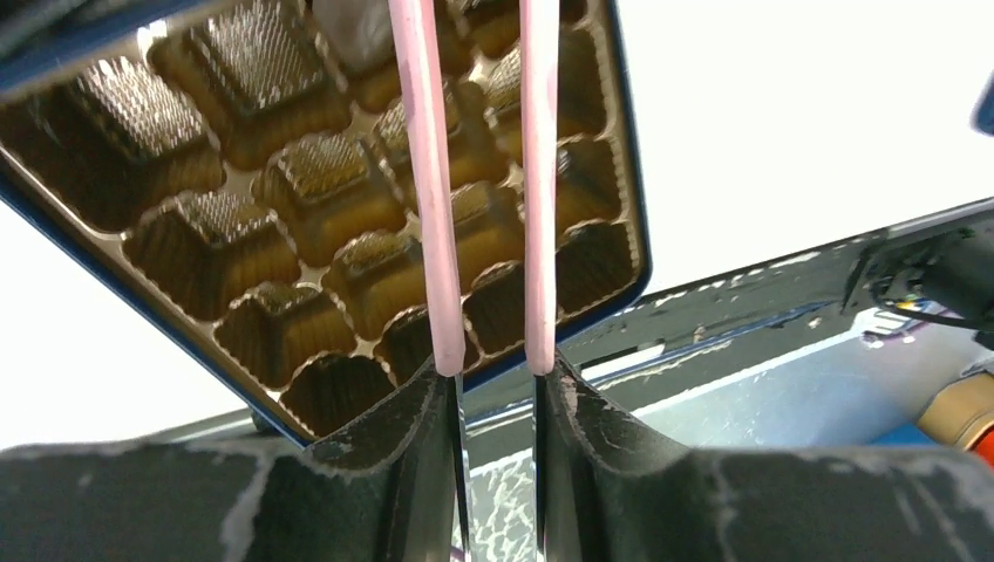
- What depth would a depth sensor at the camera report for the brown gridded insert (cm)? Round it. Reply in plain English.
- From the lens, the brown gridded insert is about 18 cm away.
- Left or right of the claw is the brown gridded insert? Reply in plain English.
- From the hand's current position, the brown gridded insert is to the left.
